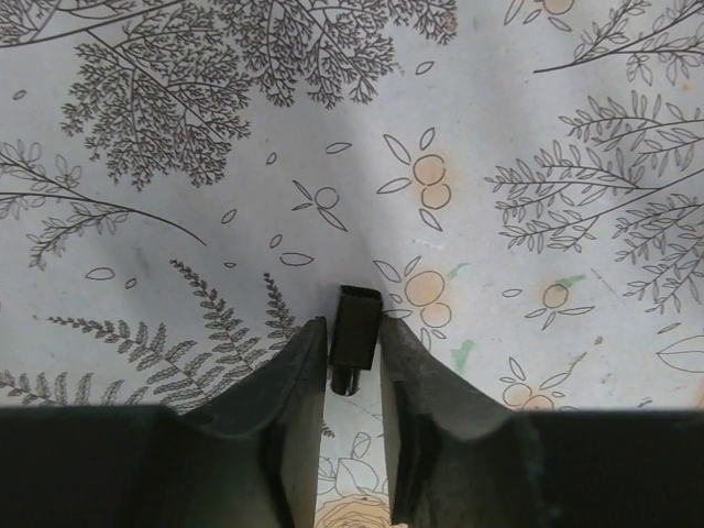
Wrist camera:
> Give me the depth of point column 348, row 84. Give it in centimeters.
13.3 cm.
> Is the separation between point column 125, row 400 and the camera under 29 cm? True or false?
True.
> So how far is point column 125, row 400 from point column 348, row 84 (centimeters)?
12.2 cm.
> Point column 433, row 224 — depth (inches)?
5.6 in.
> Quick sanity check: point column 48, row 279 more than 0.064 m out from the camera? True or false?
True.
